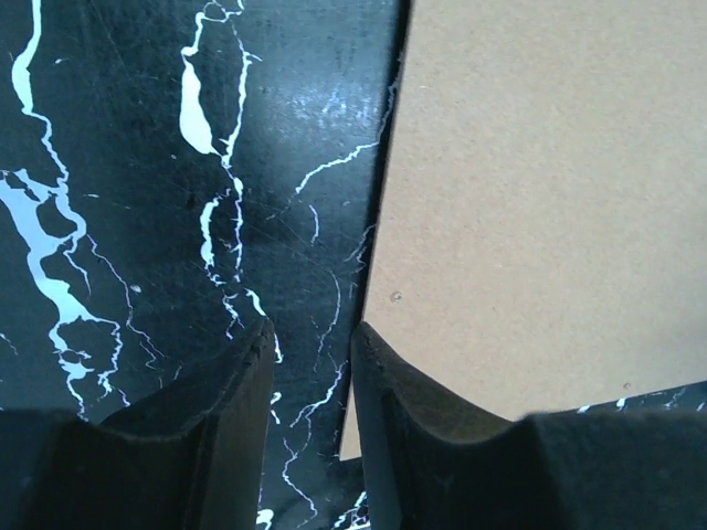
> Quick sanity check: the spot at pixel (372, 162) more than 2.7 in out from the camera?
yep
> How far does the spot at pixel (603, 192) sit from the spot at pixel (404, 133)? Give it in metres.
about 0.102 m
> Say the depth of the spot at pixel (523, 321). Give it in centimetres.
about 24.3 cm
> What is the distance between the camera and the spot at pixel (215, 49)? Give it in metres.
about 0.130 m
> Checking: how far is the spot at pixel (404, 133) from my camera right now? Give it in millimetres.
about 161 mm
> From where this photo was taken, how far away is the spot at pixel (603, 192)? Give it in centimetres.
about 20.9 cm
